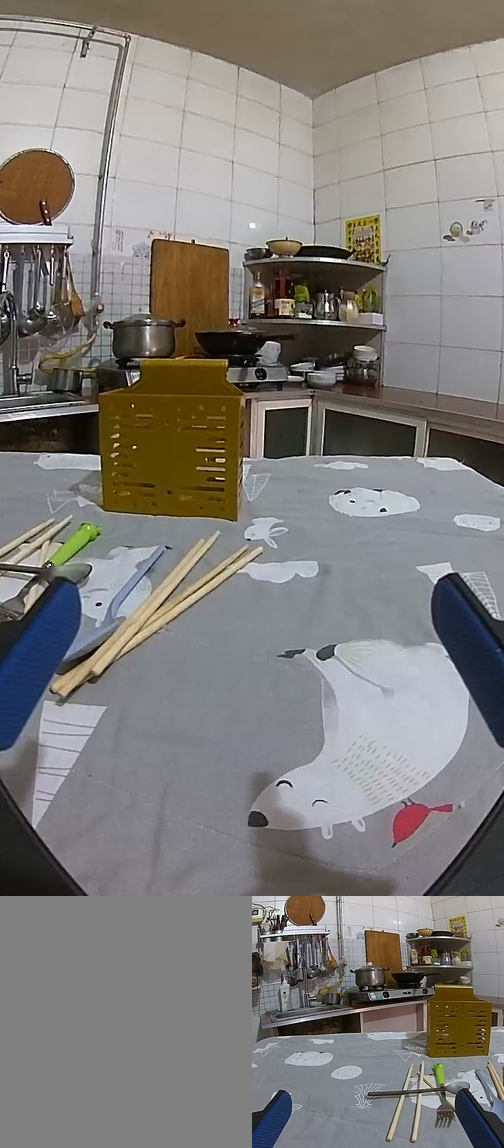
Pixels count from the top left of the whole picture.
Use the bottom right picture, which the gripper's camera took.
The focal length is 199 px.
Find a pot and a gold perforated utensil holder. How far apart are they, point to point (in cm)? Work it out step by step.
Pot: at (370, 976), depth ~ 148.0 cm
Gold perforated utensil holder: at (458, 1024), depth ~ 41.8 cm
Offset across the image ~ 48.1 cm
Depth offset = 148.0 - 41.8 = 106.2 cm
Total distance = sqrt(offset across the image**2 + depth offset**2) = sqrt(48.1**2 + 106.2**2) = 116.6 cm
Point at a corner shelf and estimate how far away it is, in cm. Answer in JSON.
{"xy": [439, 952], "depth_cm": 207.1}
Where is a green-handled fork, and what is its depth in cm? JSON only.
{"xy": [442, 1098], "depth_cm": 28.4}
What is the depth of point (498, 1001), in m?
1.44
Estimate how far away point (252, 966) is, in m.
1.25
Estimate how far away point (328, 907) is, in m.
1.53
